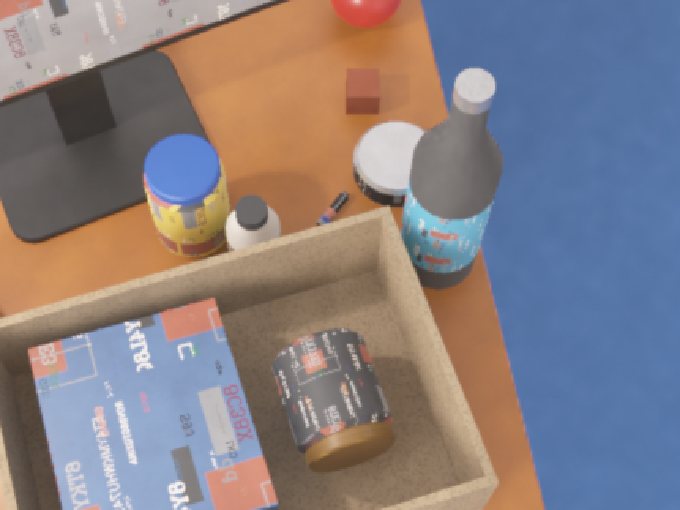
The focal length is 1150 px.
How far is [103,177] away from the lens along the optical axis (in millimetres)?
1158

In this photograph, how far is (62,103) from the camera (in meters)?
1.107

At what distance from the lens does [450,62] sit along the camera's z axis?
2030 mm

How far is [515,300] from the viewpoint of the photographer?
1.843 m

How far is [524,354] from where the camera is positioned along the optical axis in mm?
1805

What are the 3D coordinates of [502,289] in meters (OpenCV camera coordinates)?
(0.258, 0.055, 1.850)

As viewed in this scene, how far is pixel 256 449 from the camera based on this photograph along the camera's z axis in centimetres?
95.9

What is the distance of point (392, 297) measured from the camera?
1094 millimetres

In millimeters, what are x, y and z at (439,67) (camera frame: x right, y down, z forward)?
(174, -329, 2026)

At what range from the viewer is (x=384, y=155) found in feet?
3.764

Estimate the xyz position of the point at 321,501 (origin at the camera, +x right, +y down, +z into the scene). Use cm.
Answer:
(-1.7, 22.0, 103.3)

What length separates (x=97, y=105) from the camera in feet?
3.723
